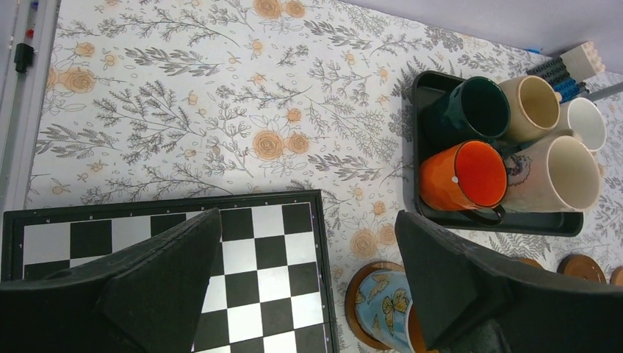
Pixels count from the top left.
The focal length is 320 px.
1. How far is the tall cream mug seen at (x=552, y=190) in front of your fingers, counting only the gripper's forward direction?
14.3cm
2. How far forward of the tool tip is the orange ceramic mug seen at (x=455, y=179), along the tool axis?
16.8cm
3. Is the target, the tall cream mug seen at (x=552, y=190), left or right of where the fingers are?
Right
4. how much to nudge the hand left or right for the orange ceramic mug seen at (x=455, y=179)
17.7cm to the right
